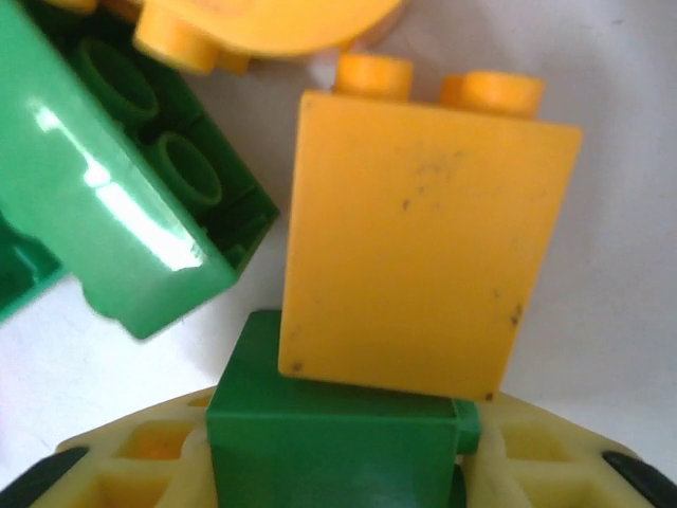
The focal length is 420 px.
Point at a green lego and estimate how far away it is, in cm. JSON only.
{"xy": [297, 443], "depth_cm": 5.8}
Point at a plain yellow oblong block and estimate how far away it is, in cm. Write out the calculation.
Position in the image: (426, 205)
Edges: (290, 233), (540, 262)
Span in the image = √((540 - 290)² + (262 - 233)²) = 252 px
Real span ≈ 3.1 cm
Distance = focal length · real span / span in the image = 420 · 3.1 / 252 = 5.2 cm
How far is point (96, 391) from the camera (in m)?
0.104
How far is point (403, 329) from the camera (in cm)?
5.5
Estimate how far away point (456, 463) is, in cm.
6.0
